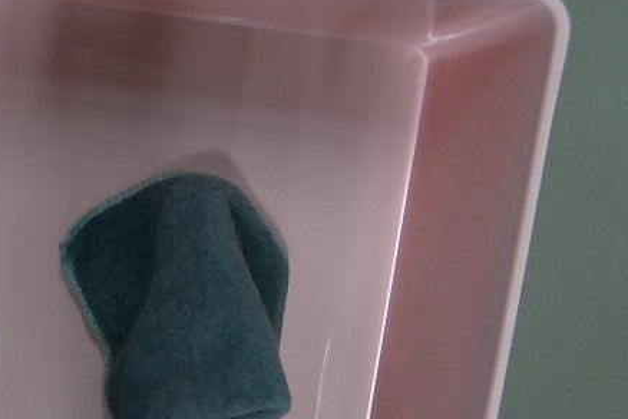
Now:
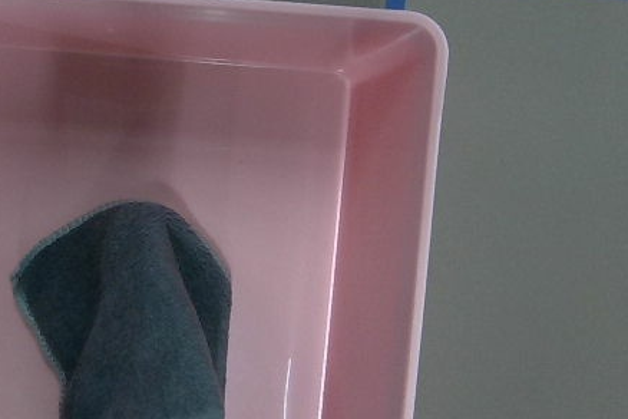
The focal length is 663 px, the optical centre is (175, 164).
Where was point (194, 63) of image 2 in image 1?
[263, 28]
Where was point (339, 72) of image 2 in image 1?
[417, 46]
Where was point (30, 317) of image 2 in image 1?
[76, 288]
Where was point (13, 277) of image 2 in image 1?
[62, 245]
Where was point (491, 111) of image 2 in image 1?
[574, 96]
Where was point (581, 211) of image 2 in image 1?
out of view
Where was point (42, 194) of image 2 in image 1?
[94, 159]
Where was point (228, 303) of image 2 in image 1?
[284, 283]
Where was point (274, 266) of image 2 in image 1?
[334, 247]
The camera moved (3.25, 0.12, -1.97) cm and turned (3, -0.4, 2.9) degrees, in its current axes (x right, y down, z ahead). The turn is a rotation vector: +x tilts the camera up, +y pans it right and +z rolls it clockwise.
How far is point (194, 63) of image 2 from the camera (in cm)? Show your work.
Match in image 1: (263, 28)
Lens distortion: small
Corrected for the turn = (263, 28) rotated by (-3, 0.4, -2.9) degrees = (261, 59)
Disparity in x = 261 - 194 = 67 px
Pixels from centre = 261 - 175 = 86 px
Depth = (focal length * move right - pixels from centre * move ahead) / disparity = (663 * 3.25 - 86 * (-1.97)) / 67 = (2154.75 - (-169.42)) / 67 = 2324.17 / 67 = 34.7 cm
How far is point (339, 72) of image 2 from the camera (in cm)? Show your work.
Match in image 1: (417, 46)
Lens distortion: small
Corrected for the turn = (417, 46) rotated by (-3, 0.4, -2.9) degrees = (415, 69)
Disparity in x = 415 - 339 = 76 px
Pixels from centre = 415 - 175 = 240 px
Depth = (focal length * move right - pixels from centre * move ahead) / disparity = (663 * 3.25 - 240 * (-1.97)) / 76 = (2154.75 - (-472.8)) / 76 = 2627.55 / 76 = 34.6 cm
